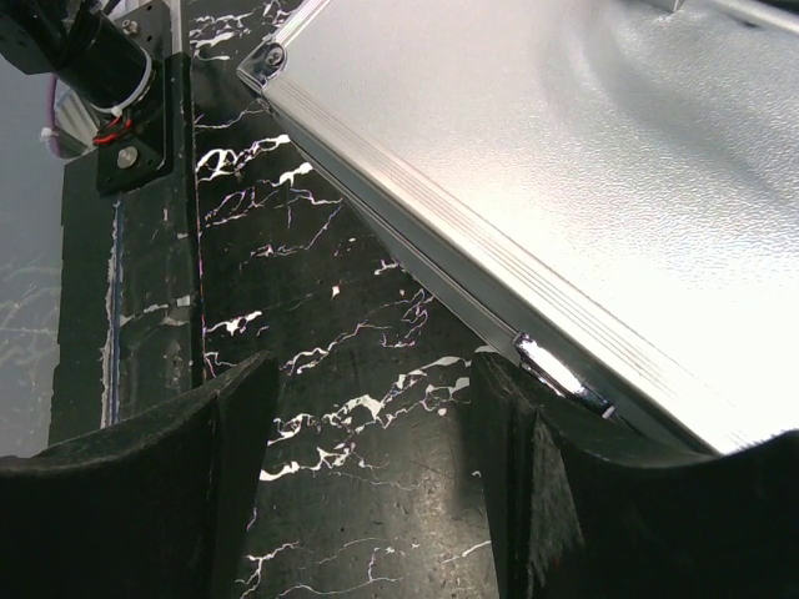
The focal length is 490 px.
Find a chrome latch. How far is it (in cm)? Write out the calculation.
Location: (539, 361)
Edges: (513, 342), (610, 416)
Size in the image = sqrt((610 - 513)**2 + (416 - 342)**2) = 122 px
Actual size ~ 2.7 cm
Depth = focal length * actual size / size in the image = 490 * 2.7 / 122 = 10.8 cm
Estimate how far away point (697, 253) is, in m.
0.092
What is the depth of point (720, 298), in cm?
8.8
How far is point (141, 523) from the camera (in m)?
0.067
